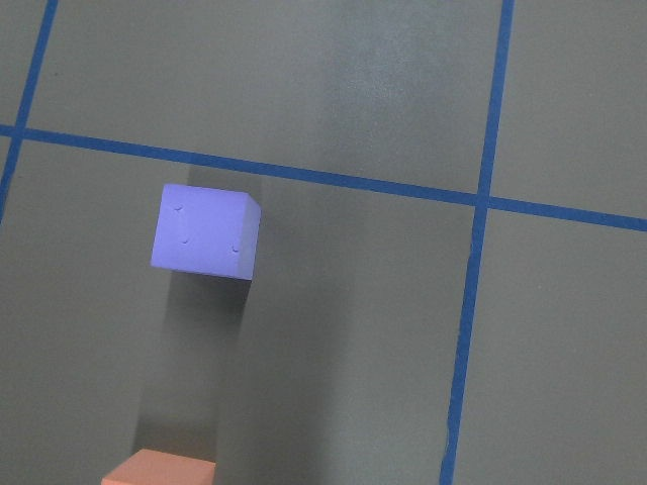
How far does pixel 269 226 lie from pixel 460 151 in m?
0.173

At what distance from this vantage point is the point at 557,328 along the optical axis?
372mm

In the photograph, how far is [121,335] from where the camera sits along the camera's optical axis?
1.256 feet

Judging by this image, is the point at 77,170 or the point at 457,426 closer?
the point at 457,426

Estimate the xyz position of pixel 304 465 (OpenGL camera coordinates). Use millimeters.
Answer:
(-15, -176, -366)

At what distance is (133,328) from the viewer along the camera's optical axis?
0.383 metres

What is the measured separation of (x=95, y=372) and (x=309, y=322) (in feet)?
0.589

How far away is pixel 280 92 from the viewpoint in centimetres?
40.4

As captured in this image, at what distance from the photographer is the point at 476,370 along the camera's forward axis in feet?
1.215

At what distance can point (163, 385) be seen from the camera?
1.236 feet

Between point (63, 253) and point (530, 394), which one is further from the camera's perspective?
point (63, 253)

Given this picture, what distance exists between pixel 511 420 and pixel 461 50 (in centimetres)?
31.0

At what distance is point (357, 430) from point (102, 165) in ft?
1.008

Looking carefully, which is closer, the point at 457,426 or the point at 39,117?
the point at 457,426

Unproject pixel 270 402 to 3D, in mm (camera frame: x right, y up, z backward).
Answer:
(-43, -129, -373)

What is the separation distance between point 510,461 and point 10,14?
1.887 ft

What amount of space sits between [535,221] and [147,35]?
14.65 inches

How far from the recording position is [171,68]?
41.0cm

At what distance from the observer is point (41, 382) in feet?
1.248

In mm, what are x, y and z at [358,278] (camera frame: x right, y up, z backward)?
(28, -31, -382)

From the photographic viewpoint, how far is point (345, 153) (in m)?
0.395
